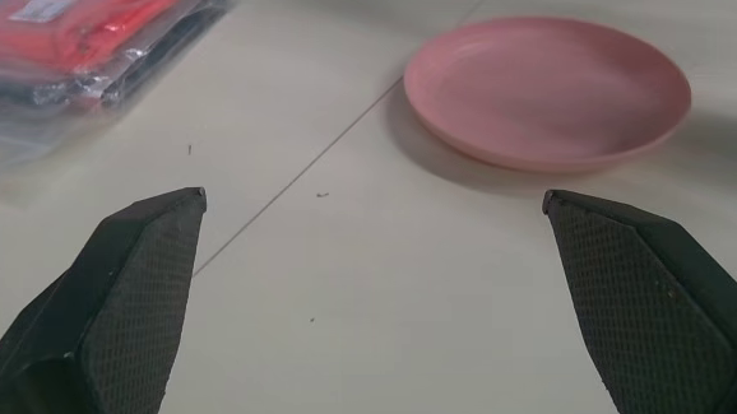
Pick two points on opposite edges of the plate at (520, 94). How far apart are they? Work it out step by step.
True size: about 18.6 cm
Edge pixels: (406, 94), (690, 94)
Size in the image = 690 - 406 = 284 px
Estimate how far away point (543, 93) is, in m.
0.379
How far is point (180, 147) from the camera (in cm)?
39.8
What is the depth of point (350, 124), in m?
0.393
